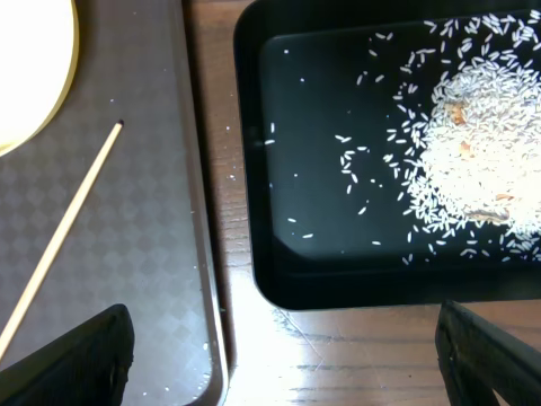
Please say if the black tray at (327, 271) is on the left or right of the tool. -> Right
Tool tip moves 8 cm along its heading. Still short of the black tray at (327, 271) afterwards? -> Yep
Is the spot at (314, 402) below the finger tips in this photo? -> Yep
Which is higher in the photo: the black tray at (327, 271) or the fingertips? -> The black tray at (327, 271)
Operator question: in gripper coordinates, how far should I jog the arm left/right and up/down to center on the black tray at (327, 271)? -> 3.5 cm right, 8.3 cm down
